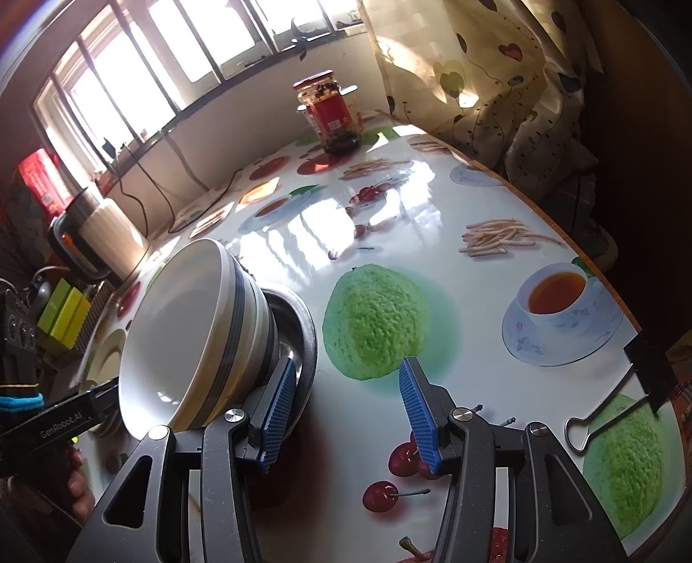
**Question:** Depth estimate for point column 449, row 253, please. Measure in inches. Leave out the unit.
**Answer:** 7.2

**Question:** Please tell me whether point column 241, row 317 or point column 360, row 343 is farther from the camera.
**Answer:** point column 360, row 343

**Question:** Estimate how far from the lens point column 363, row 367 is. Measure in inches. Leave out the unit.
**Answer:** 6.2

